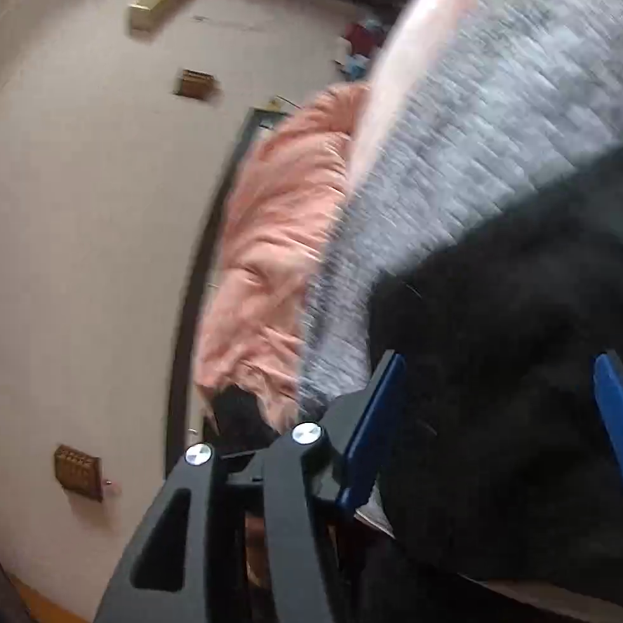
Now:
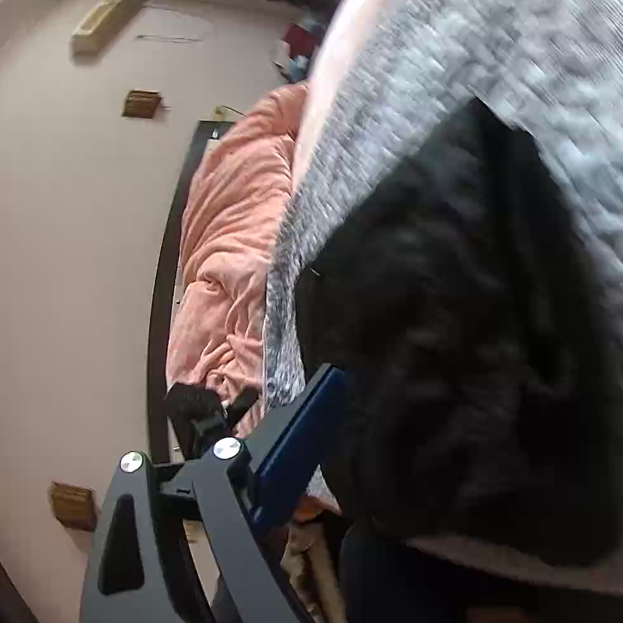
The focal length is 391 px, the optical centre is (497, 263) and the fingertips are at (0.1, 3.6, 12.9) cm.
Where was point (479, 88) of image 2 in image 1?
[602, 114]
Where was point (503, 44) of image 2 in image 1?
out of view
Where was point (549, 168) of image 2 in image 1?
out of view
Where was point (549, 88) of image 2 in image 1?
out of view
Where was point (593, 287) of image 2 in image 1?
out of view
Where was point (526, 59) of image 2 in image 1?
out of view
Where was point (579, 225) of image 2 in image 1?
out of view
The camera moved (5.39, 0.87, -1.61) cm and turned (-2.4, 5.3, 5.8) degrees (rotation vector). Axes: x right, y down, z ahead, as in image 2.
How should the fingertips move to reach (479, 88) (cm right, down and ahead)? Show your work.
Match in image 1: (602, 114)
Lens distortion: too large to triangulate
Estimated depth ≈ 27.4 cm
Right of the camera ≈ -1.4 cm
Down from the camera ≈ -13.2 cm
Offset = (right, down, depth) - fingertips = (-1.4, -13.2, 27.4) - (0.1, 3.6, 12.9) = (-1.5, -16.8, 14.5) cm
Between the fingers? no
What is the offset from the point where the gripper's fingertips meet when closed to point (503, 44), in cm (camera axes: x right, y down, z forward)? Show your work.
Match in image 1: out of view, so can't triangulate
Estimated depth ≈ 25.6 cm
Right of the camera ≈ 0.4 cm
Down from the camera ≈ -16.2 cm
Offset = (right, down, depth) - fingertips = (0.4, -16.2, 25.6) - (0.1, 3.6, 12.9) = (0.3, -19.8, 12.7) cm
Between the fingers? no
